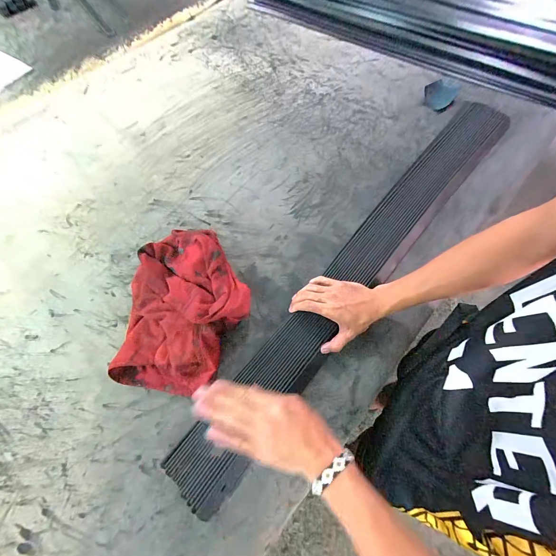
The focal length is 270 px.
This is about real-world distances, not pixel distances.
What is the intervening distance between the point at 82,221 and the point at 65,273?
0.425ft

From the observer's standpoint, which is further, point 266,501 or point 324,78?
point 324,78

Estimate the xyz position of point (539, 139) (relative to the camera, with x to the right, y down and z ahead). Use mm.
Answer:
(707, -374, 723)

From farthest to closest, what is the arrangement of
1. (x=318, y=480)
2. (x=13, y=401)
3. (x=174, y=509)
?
(x=13, y=401) > (x=174, y=509) > (x=318, y=480)

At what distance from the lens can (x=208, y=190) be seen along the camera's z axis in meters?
0.65

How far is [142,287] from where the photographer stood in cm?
49.5

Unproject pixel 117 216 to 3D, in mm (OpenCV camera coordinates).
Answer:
(-377, -143, 625)

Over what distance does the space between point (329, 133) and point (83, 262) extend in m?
0.69

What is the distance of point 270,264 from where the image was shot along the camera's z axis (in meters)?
0.57

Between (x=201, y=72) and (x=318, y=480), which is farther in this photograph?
(x=201, y=72)

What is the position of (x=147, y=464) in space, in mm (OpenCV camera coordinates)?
(-212, 301, 432)

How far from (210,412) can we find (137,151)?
0.68m

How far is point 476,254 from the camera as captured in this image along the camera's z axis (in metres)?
0.38

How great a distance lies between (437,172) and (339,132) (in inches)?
10.91

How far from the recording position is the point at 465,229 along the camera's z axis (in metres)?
0.61

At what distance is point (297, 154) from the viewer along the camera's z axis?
707mm

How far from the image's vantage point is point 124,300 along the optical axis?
0.55 meters

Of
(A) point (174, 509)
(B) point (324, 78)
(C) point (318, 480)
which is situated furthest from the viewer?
(B) point (324, 78)

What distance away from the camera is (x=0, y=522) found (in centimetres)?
40.5

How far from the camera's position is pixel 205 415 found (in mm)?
331

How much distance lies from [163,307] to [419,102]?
0.88 metres

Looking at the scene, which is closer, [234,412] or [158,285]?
[234,412]

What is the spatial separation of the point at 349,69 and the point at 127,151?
2.329ft
